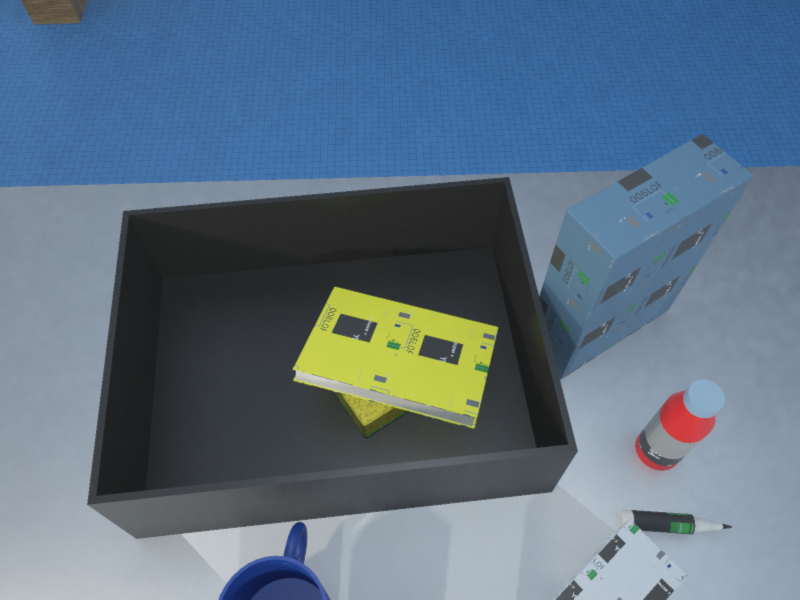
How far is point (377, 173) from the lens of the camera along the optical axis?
69.13 inches

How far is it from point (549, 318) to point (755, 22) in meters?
1.825

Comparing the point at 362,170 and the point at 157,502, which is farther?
the point at 362,170

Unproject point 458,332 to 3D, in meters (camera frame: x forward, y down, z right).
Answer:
(0.708, 0.033, 0.059)

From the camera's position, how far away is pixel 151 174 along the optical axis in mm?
1758

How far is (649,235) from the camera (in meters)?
0.562

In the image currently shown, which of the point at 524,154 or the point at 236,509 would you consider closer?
the point at 236,509

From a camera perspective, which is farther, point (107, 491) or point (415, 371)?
point (415, 371)

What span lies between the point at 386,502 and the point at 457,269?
0.950 ft

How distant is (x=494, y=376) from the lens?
2.437ft

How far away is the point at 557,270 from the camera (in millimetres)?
637

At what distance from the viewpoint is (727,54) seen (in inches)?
77.93

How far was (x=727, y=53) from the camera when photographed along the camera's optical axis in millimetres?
1982

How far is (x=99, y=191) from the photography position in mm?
882

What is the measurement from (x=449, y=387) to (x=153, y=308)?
34.1 cm

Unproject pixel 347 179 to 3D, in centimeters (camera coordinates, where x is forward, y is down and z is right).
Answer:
(89.1, -15.4, -6.7)

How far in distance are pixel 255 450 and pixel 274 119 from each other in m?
1.329
